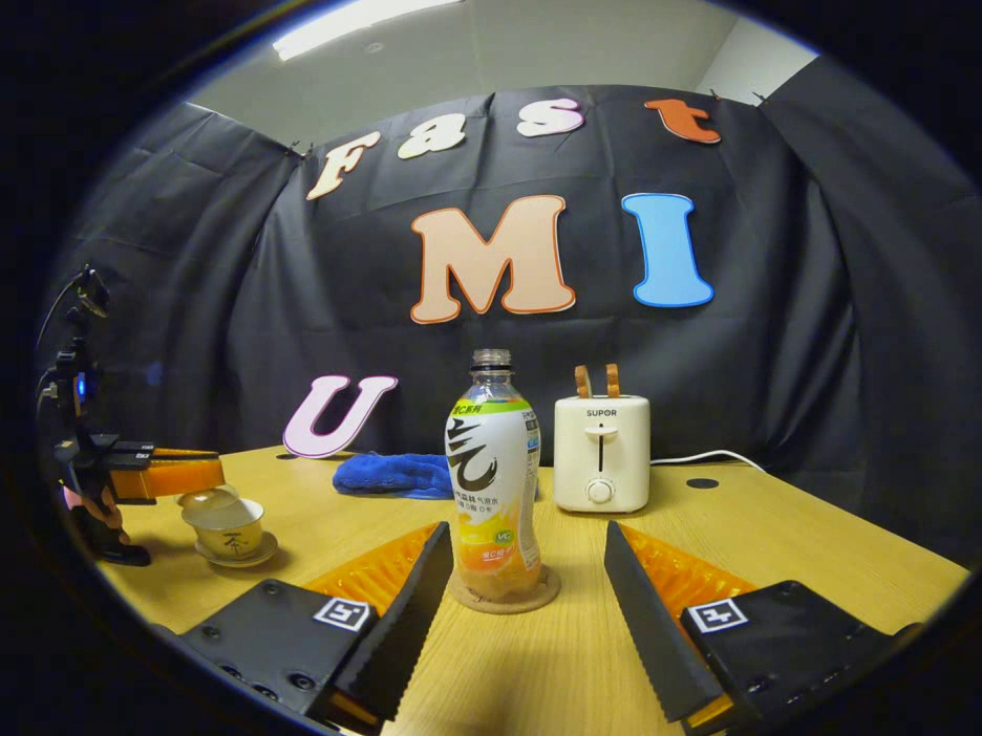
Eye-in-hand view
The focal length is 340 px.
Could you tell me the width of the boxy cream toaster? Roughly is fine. Roughly 12 cm
